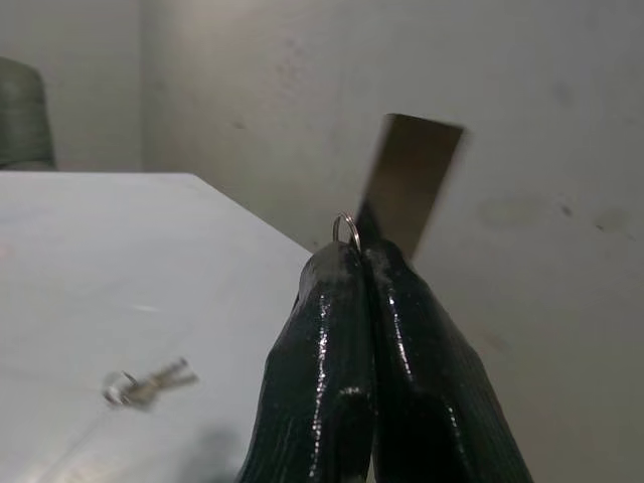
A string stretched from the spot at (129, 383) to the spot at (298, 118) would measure sixty-seven centimetres.
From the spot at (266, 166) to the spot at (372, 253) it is ninety centimetres.
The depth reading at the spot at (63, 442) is twenty-six centimetres.
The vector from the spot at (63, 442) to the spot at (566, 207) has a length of fifty centimetres.
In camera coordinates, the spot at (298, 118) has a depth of eighty-seven centimetres.
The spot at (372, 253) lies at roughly nine centimetres from the camera.
